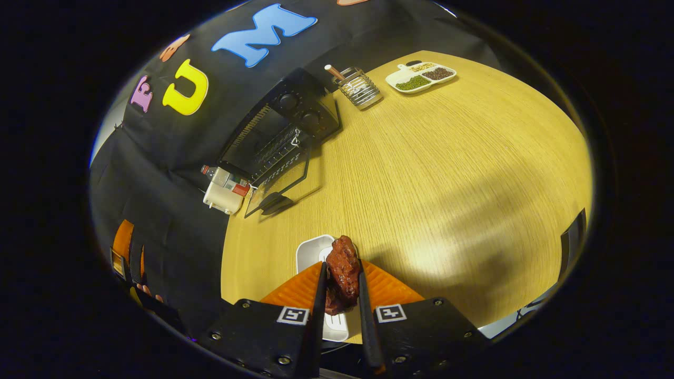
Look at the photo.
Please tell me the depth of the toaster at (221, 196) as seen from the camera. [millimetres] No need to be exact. 522mm
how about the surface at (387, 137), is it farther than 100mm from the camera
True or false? true
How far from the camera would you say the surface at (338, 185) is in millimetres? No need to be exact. 275mm
